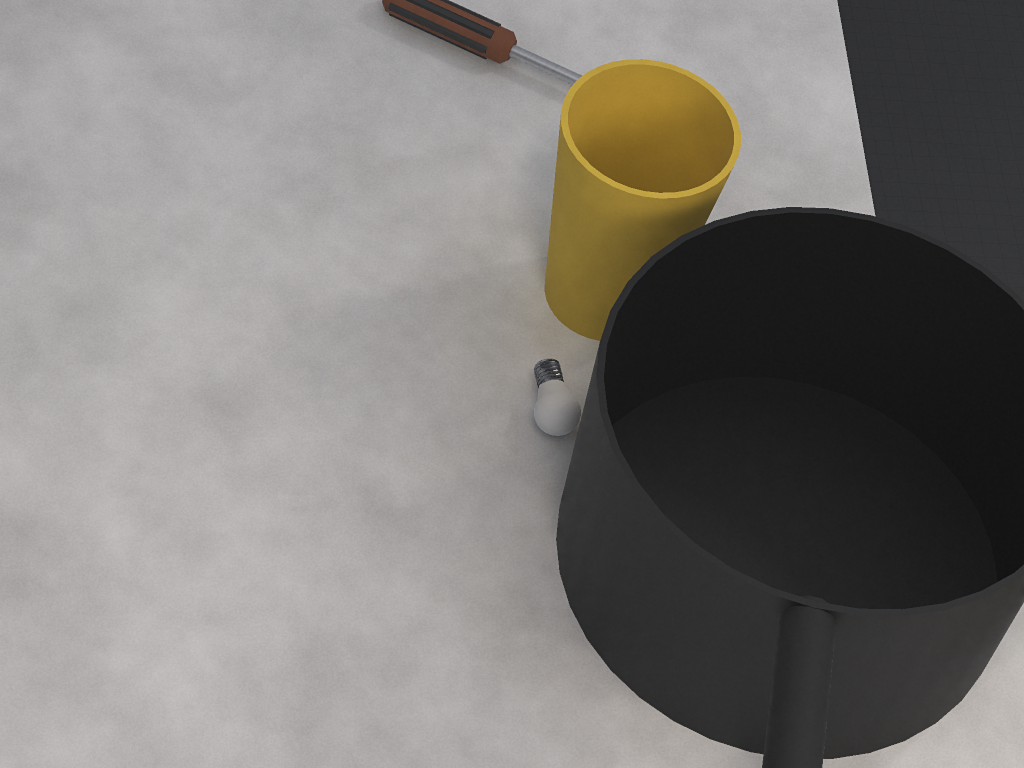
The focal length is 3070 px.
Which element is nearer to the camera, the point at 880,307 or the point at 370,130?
the point at 880,307

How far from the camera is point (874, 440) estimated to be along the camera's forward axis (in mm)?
1350

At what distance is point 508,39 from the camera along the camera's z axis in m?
1.443

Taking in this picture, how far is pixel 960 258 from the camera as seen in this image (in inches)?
50.10

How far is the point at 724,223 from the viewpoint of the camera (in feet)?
4.147

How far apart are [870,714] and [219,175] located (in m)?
0.391

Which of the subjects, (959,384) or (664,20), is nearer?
(959,384)

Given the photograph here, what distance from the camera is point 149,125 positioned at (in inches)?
55.11

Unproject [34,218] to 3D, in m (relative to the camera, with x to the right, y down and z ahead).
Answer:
(-0.211, -0.073, 1.358)

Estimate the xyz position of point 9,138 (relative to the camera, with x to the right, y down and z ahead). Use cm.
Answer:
(-22.6, -11.0, 138.3)

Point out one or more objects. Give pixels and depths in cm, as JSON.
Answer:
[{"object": "screwdriver", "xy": [471, 33], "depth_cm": 144.4}, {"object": "cup", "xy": [639, 149], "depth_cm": 134.8}]

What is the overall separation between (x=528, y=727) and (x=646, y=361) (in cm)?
17.2

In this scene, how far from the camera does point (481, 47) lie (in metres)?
1.444

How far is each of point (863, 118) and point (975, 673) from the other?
325mm

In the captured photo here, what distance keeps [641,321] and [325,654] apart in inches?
7.49

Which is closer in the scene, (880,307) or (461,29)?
(880,307)

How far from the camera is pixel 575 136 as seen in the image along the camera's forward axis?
1323 millimetres

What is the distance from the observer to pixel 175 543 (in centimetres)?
126.8
